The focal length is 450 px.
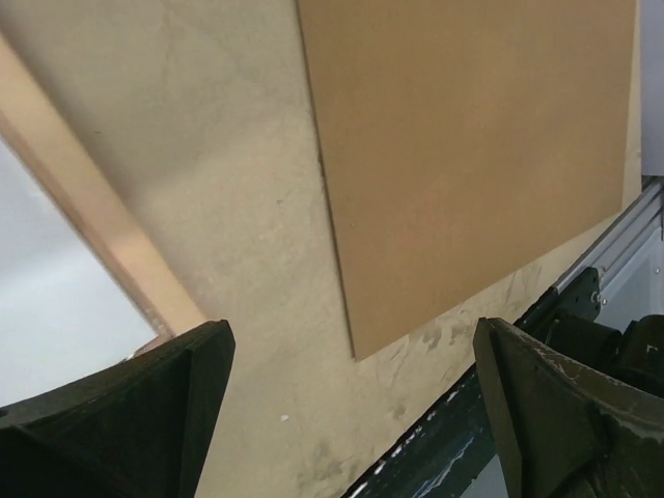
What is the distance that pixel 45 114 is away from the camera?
178mm

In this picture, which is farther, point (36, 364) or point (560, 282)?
point (560, 282)

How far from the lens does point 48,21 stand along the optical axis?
184 mm

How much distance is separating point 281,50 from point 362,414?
25.0cm

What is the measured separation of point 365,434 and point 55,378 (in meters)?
0.212

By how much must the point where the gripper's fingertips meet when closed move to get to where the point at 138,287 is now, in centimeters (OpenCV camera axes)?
(-9.4, -0.9, 6.2)

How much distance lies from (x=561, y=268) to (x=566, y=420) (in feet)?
1.415

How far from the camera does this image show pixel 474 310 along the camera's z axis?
382 millimetres

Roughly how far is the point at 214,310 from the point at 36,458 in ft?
0.591

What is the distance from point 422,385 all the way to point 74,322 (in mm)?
257

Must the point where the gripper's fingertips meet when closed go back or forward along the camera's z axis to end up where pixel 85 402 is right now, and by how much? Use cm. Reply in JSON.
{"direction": "back", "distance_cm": 6.5}

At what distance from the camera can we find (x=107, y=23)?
19.4cm

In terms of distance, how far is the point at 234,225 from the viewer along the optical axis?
0.243m

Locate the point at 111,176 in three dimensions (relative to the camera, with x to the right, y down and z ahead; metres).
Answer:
(-0.096, -0.032, 0.207)

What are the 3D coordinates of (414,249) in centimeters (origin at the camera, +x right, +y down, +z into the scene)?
(6.1, 0.0, 32.2)

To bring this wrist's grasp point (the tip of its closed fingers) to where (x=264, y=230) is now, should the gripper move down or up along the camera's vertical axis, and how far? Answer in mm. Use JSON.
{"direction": "up", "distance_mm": 36}

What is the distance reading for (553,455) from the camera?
0.285 feet

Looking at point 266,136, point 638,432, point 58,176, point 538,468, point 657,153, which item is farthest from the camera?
point 657,153

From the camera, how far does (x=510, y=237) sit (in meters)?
0.389

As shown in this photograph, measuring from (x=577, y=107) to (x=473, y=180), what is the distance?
0.163 meters

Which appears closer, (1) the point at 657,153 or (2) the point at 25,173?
(2) the point at 25,173

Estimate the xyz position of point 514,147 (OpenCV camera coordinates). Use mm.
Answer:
(155, -86, 365)

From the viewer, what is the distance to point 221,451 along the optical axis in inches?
10.53

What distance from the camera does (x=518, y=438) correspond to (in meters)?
0.107

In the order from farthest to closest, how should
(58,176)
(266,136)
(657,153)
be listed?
(657,153) → (266,136) → (58,176)

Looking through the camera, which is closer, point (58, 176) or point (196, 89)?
point (58, 176)

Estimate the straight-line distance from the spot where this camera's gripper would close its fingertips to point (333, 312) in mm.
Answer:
146
